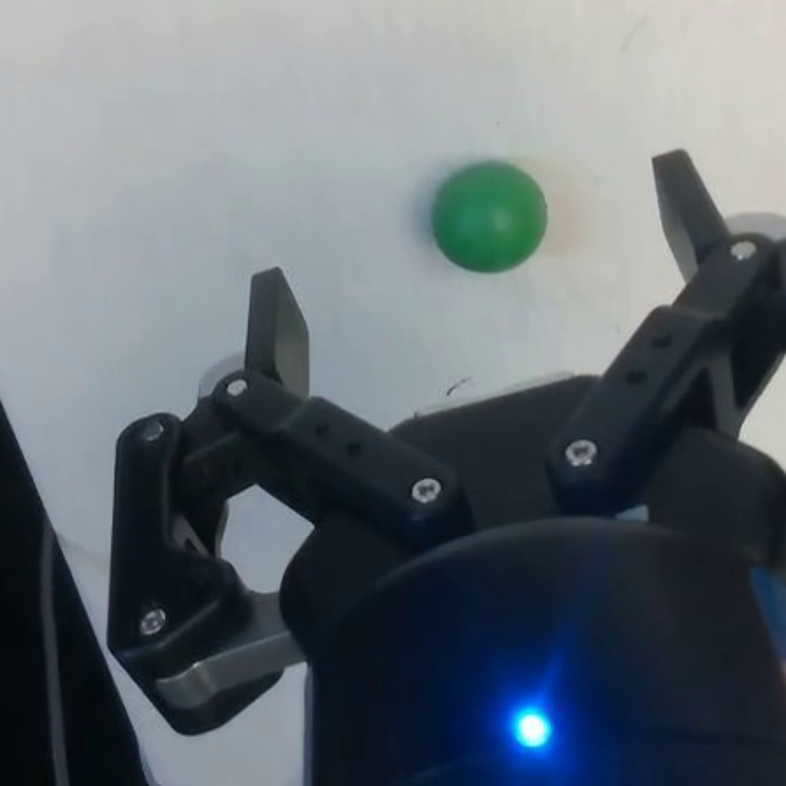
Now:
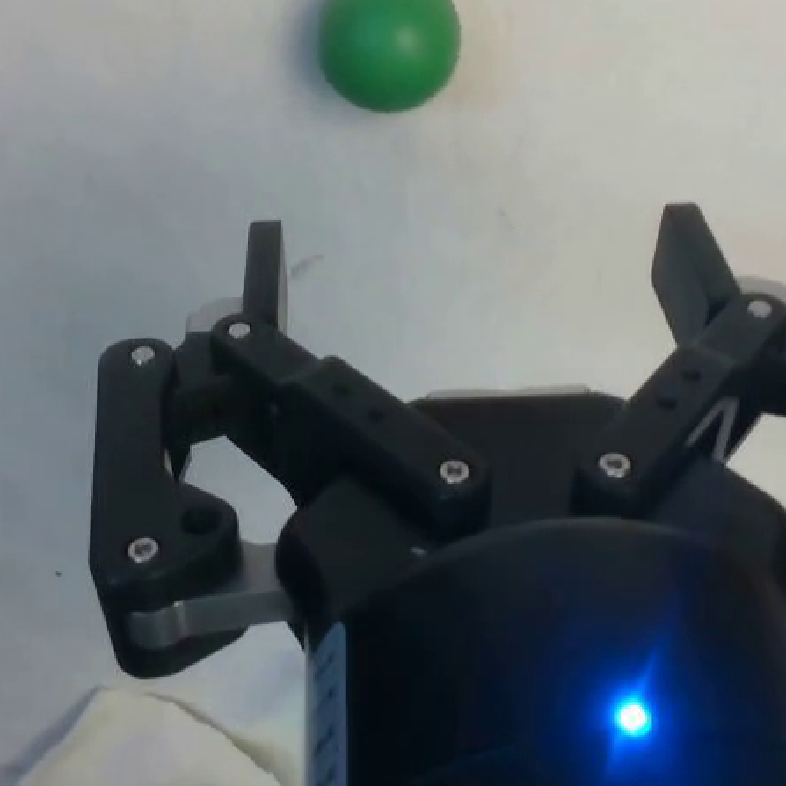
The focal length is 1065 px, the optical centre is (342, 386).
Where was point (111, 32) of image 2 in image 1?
[284, 232]
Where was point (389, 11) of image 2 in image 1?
[482, 203]
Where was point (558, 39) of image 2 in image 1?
[639, 194]
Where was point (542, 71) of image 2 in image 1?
[630, 219]
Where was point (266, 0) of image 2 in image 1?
[396, 195]
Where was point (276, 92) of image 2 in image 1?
[414, 259]
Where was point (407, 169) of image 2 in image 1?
[529, 306]
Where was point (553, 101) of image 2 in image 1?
[644, 241]
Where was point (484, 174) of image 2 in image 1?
[596, 303]
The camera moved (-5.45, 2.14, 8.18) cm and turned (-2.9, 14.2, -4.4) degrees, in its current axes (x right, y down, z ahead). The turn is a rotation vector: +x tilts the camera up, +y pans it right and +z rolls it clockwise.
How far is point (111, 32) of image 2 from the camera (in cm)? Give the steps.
Same point in image 1: (284, 232)
Lens distortion: small
Corrected for the turn = (284, 232) rotated by (2.9, -14.2, 4.4) degrees = (23, 153)
Shift in y = 153 - 32 = 121 px
Pixels from centre = 153 - 386 = -233 px
Depth = (focal length * move down - pixels from centre * move ahead) / shift = (1065 * 2.14 - (-233) * 8.18) / 121 = (2279.1 - (-1905.94)) / 121 = 4185.04 / 121 = 34.6 cm
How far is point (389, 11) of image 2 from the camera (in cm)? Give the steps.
Same point in image 1: (482, 203)
Lens distortion: small
Corrected for the turn = (482, 203) rotated by (2.9, -14.2, 4.4) degrees = (233, 149)
Shift in x = 233 - 389 = -156 px
Pixels from centre = 233 - 342 = -109 px
Depth = (focal length * move right - pixels from centre * move ahead) / shift = (1065 * (-5.45) - (-109) * 8.18) / (-156) = (-5804.25 - (-891.62)) / (-156) = -4912.63 / (-156) = 31.5 cm
